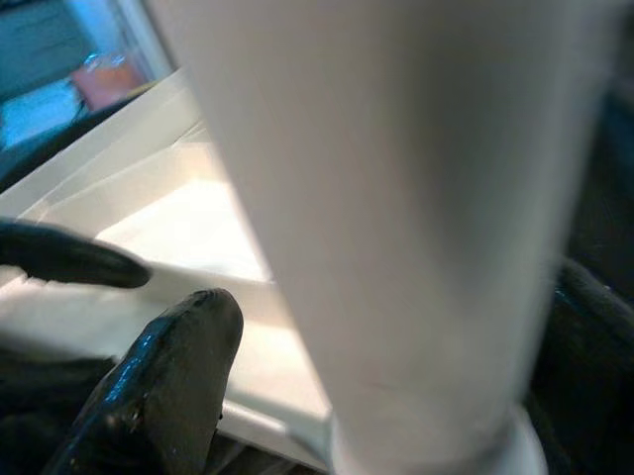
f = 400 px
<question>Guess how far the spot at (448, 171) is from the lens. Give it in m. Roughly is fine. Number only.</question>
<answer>0.05</answer>
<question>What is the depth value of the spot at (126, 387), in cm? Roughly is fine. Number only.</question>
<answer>6</answer>
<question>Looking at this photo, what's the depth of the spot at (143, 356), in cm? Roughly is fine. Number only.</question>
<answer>6</answer>
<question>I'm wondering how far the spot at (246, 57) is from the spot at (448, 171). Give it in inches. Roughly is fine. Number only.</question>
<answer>1</answer>
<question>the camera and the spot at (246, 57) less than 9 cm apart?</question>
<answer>yes</answer>
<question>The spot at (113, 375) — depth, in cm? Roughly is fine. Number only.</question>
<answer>6</answer>
